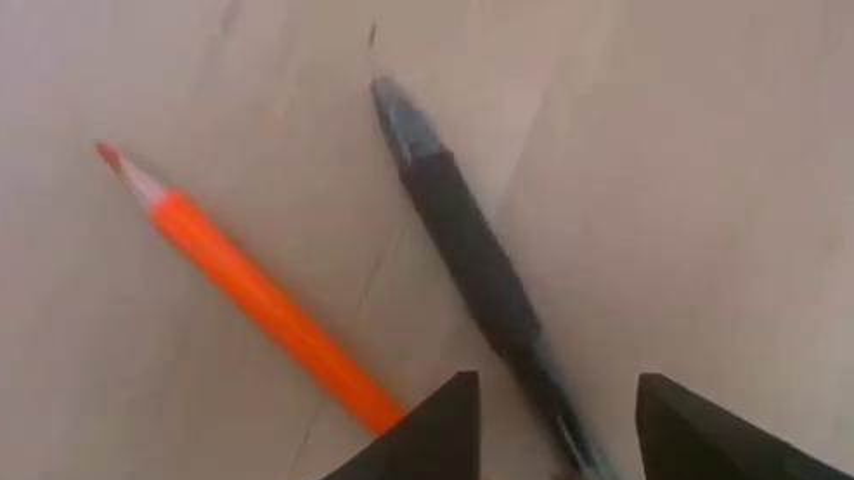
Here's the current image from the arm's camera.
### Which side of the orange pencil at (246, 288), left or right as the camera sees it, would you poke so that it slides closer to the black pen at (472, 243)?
Left.

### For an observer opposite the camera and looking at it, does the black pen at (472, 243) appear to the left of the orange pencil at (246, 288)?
Yes.

